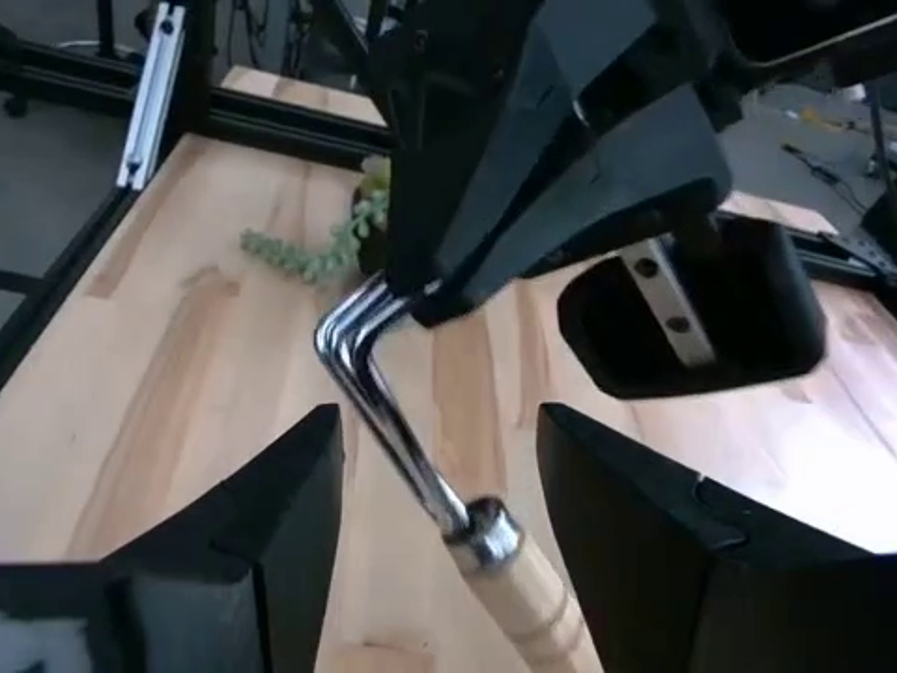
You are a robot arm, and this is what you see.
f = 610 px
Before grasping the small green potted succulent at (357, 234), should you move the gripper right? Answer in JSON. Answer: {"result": false}
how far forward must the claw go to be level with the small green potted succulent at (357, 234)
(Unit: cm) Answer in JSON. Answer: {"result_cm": 31.1}
